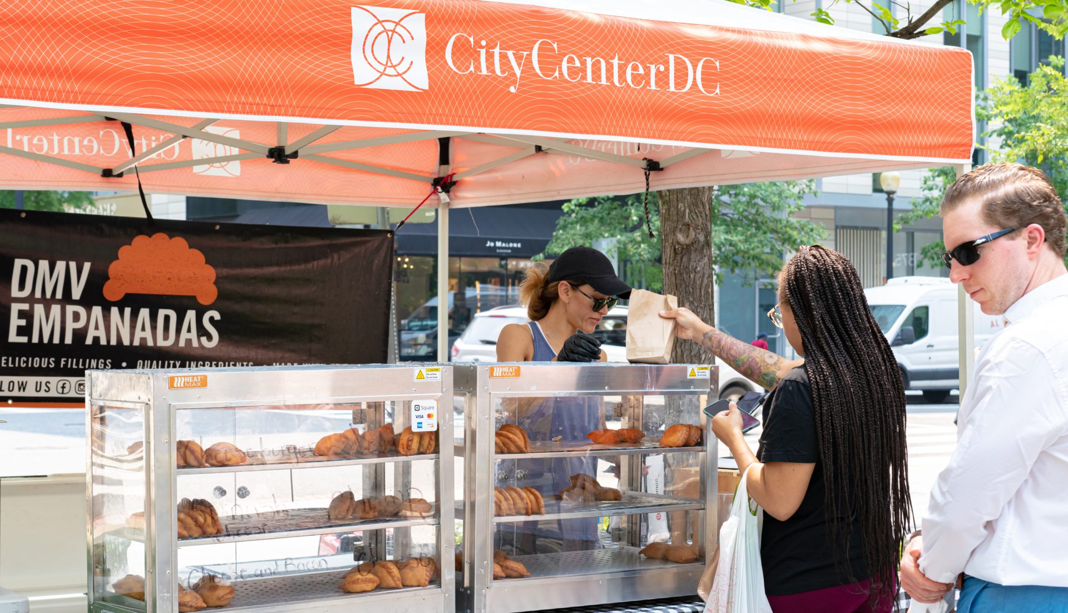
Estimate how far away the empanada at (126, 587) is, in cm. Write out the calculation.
Opposite edges: (112, 587), (145, 587)
True size: about 10.6 cm
Size in the image = 145 - 112 = 33 px
Focal length: about 1010 px
Distance = focal length * true size / size in the image = 1010 * 10.6 / 33 = 324.4 cm
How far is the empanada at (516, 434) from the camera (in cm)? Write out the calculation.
Opposite edges: (499, 427), (529, 451)
True size: about 13.8 cm
Size in the image = sqrt((529 - 499)^2 + (451 - 427)^2) = 38 px
Distance = focal length * true size / size in the image = 1010 * 13.8 / 38 = 366.8 cm
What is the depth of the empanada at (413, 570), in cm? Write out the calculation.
Opposite edges: (399, 572), (430, 572)
True size: about 10.9 cm
Size in the image = 430 - 399 = 31 px
Distance = focal length * true size / size in the image = 1010 * 10.9 / 31 = 355.1 cm
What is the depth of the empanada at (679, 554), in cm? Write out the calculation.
Opposite edges: (664, 554), (698, 554)
True size: about 13.2 cm
Size in the image = 698 - 664 = 34 px
Distance = focal length * true size / size in the image = 1010 * 13.2 / 34 = 392.1 cm
